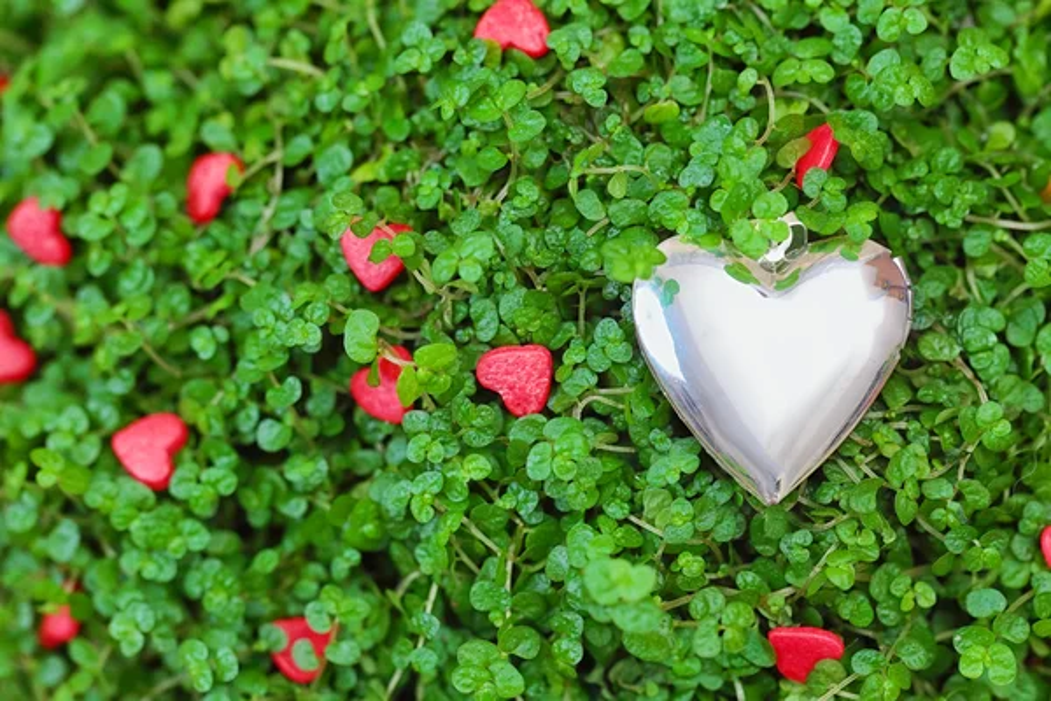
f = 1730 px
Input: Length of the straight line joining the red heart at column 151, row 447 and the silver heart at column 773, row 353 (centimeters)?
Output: Around 10.1 centimeters
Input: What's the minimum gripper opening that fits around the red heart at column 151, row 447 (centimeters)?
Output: Around 1.2 centimeters
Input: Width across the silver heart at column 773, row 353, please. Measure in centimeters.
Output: Around 3.7 centimeters
